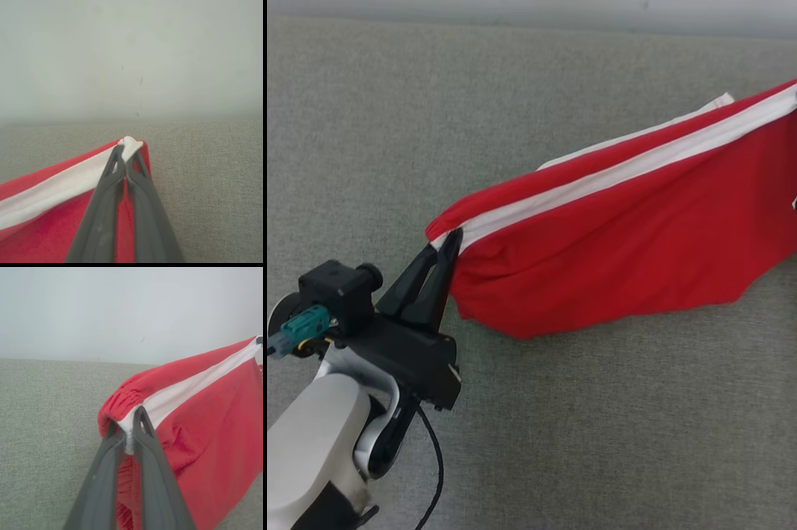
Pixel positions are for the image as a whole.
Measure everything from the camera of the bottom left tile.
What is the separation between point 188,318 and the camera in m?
0.533

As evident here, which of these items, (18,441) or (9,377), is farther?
(9,377)

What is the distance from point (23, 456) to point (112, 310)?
0.407m

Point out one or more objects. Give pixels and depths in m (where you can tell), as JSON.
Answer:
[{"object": "garment", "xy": [215, 427]}, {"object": "pale wall", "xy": [75, 310], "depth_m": 0.425}]

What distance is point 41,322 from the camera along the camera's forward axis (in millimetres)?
413

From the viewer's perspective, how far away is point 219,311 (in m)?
0.551

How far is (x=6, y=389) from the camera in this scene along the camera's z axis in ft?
0.718

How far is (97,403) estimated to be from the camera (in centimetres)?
23.9

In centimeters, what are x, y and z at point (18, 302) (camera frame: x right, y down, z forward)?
(-24.4, -20.7, 37.5)

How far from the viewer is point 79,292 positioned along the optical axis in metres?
0.405

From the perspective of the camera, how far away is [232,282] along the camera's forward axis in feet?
1.660

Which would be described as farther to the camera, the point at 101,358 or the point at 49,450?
the point at 101,358

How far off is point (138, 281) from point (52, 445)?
42.9 centimetres

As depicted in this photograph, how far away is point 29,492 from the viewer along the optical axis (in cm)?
13.3

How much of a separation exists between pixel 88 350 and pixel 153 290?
227 mm

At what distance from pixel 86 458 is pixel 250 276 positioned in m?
0.656

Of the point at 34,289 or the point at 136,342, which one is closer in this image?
the point at 34,289

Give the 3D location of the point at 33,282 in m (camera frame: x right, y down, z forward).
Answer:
(-0.204, -0.242, 0.365)
